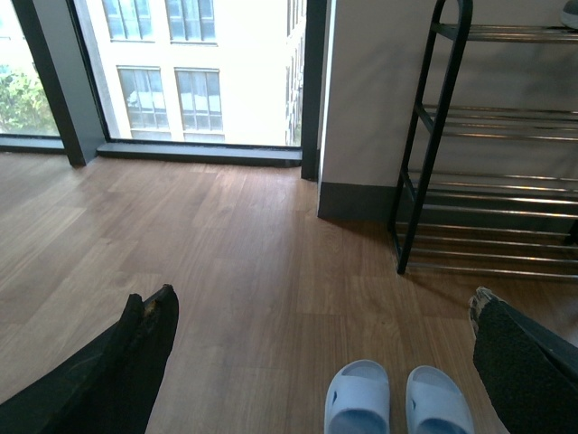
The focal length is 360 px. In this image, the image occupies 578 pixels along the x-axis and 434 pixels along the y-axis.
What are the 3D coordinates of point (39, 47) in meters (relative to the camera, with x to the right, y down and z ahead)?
(-0.827, -0.580, 1.185)

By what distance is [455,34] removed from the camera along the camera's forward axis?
0.554m

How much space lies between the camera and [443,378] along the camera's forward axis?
586 mm

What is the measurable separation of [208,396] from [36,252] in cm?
65.8

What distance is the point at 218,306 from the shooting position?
78.5 centimetres

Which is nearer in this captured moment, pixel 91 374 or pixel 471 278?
pixel 91 374

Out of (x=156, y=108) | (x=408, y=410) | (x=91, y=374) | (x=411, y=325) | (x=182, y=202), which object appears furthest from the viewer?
(x=156, y=108)

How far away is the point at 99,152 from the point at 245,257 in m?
0.943

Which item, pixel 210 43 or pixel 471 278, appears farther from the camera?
pixel 210 43

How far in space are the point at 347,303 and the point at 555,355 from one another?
0.739 metres

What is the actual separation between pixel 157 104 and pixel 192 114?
155mm

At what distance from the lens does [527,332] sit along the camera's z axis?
78 millimetres

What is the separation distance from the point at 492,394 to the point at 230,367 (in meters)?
0.639

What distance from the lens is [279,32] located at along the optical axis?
1.289 metres

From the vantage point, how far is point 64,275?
2.854ft

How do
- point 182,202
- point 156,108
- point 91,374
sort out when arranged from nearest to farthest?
point 91,374, point 182,202, point 156,108

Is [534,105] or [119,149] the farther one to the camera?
[119,149]

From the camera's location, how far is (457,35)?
0.539m

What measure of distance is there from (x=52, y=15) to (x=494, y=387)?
1.546 meters

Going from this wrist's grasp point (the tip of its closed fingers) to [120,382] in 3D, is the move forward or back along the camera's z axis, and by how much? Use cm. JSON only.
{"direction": "back", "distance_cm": 3.1}

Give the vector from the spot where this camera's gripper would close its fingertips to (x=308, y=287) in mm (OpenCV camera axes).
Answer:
(37, 129, 727)

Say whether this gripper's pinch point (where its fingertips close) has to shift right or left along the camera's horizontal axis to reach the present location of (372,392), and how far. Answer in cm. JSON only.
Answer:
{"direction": "right", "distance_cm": 12.0}

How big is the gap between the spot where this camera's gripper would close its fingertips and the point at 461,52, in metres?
0.588

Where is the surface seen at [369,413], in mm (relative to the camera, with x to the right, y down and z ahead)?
(122, 286, 535)

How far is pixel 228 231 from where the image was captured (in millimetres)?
1021

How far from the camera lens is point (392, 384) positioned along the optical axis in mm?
637

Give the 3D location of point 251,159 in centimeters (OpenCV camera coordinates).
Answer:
(-14.3, -24.3, 140.2)
